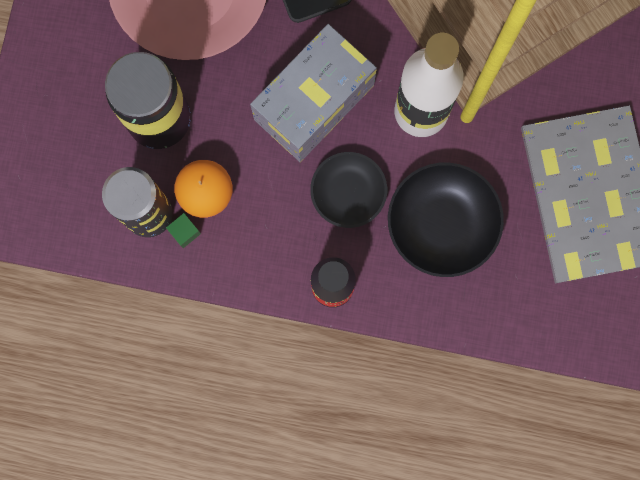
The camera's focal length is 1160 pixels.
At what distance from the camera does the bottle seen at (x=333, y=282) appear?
115 centimeters
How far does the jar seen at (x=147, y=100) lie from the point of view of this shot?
113 centimeters
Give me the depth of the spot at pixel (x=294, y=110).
120 centimeters
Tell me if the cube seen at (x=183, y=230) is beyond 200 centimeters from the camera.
No
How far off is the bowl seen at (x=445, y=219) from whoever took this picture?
126 centimeters
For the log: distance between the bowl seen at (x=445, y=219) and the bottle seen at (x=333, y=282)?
18 centimeters
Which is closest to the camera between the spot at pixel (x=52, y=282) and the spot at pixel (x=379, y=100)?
The spot at pixel (x=379, y=100)
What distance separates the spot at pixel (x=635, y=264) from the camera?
124 centimeters
